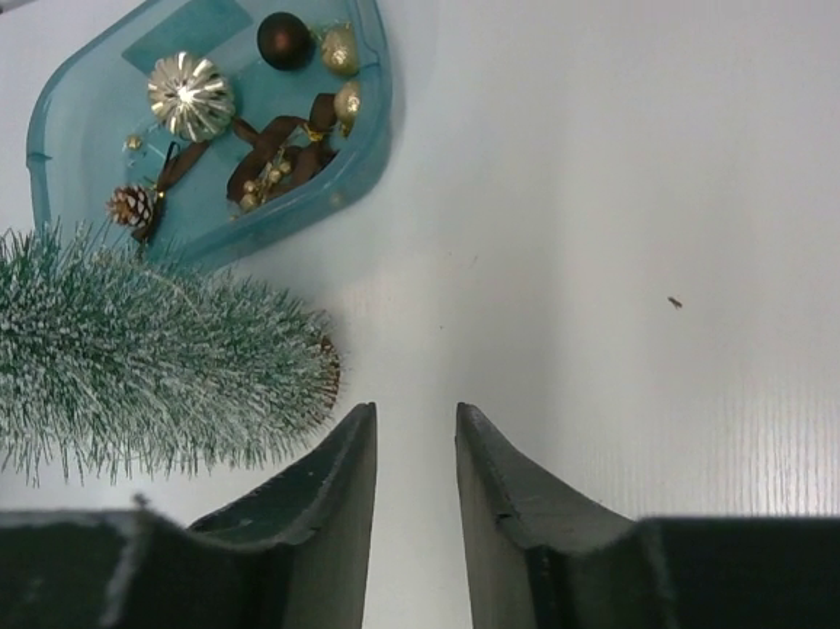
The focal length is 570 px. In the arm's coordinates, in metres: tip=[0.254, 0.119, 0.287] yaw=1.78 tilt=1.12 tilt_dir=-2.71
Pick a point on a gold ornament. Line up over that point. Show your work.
Gold ornament: pixel (340, 47)
Where the gripper would land: (580, 441)
Error right in the picture ≈ -0.171 m
Error up in the picture ≈ 0.331 m
Picture right, in the arm's axes = (cos(yaw), sin(yaw)) = (cos(1.78), sin(1.78)) = (-0.208, 0.978)
Picture up, in the arm's axes = (-sin(yaw), cos(yaw)) = (-0.978, -0.208)
Move = error right * picture right + error up * picture up = -0.171 * (-0.208, 0.978) + 0.331 * (-0.978, -0.208) = (-0.288, -0.236) m
Target = tip + move = (0.254, 0.119) + (-0.288, -0.236) = (-0.034, -0.117) m
Distance to move = sqrt((-0.288)^2 + (-0.236)^2) = 0.372 m
Lined up already (within 0.02 m)? 0.372 >= 0.02, so no
